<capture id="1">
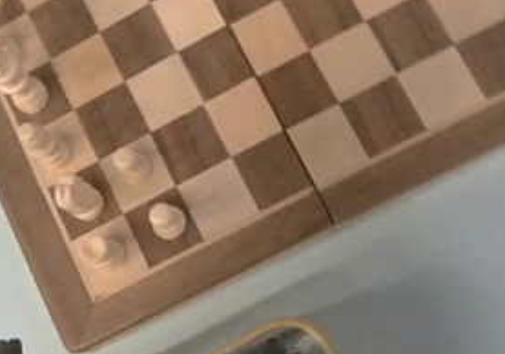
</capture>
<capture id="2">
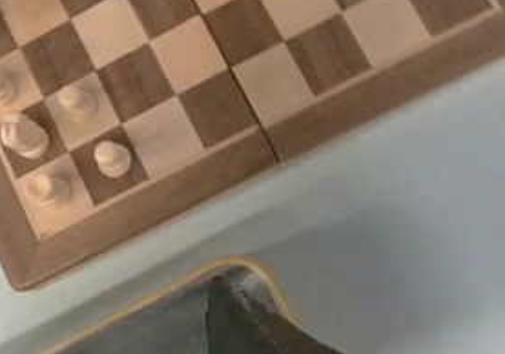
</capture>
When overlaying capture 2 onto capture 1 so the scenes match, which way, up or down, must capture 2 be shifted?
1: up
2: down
2: down
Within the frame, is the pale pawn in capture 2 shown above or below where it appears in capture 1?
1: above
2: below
1: above
